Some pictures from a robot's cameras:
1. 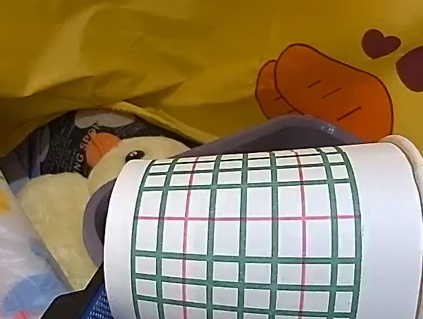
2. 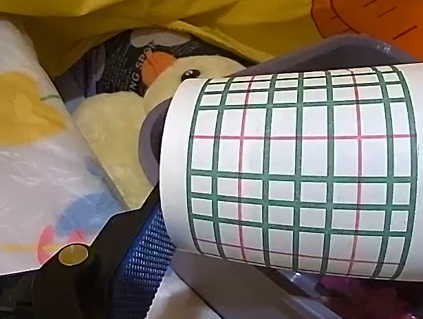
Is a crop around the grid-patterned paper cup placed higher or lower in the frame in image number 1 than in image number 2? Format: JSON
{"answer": "lower"}
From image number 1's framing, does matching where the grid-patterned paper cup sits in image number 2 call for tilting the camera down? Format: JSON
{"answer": "yes"}
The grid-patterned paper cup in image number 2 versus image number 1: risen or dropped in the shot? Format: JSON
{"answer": "risen"}
